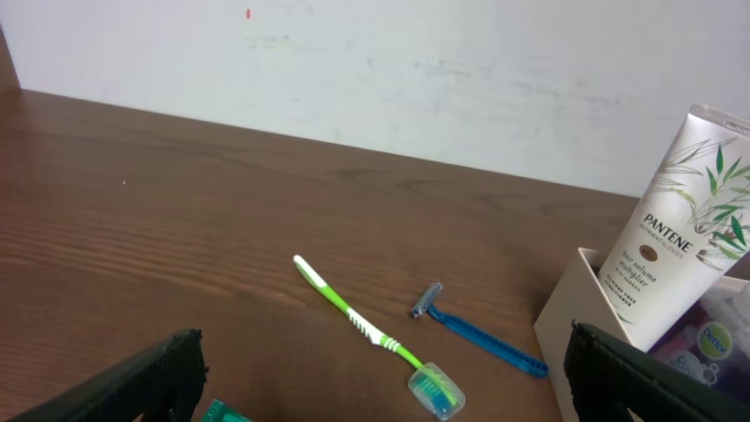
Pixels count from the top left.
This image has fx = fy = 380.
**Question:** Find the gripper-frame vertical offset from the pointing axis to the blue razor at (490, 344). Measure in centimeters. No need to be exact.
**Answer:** Down by 16 centimeters

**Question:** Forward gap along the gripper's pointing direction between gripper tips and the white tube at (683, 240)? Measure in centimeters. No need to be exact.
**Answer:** 13 centimeters

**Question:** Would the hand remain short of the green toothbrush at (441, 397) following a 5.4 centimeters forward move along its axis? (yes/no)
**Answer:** Yes

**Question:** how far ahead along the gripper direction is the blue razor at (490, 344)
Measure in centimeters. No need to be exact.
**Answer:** 16 centimeters

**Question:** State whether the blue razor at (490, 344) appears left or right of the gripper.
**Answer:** Right

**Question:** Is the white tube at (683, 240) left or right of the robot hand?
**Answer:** Right

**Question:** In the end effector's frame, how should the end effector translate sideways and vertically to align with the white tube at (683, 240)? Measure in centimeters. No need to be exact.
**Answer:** Right by 18 centimeters, down by 4 centimeters

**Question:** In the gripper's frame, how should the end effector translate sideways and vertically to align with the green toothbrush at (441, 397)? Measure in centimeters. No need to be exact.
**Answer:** Right by 4 centimeters, down by 15 centimeters

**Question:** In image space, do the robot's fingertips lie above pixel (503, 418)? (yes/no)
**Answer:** Yes

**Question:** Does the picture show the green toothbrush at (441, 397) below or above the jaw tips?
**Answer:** Below

